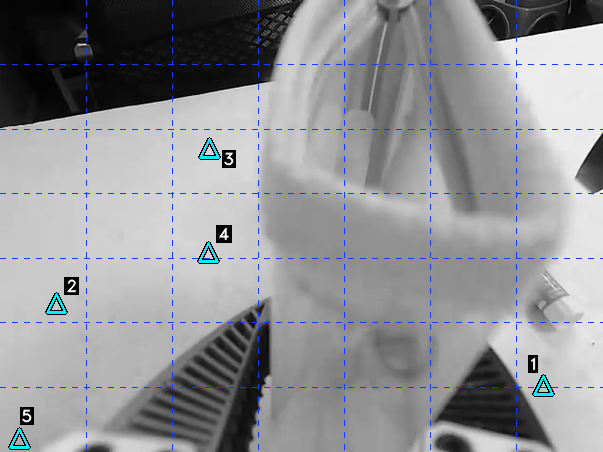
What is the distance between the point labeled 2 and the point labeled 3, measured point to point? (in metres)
0.184
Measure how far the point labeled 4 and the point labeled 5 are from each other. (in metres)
0.154
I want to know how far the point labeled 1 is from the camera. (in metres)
0.239
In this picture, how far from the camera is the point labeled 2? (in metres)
0.291
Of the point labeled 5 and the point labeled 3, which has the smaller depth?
point labeled 5
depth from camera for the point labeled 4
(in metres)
0.314
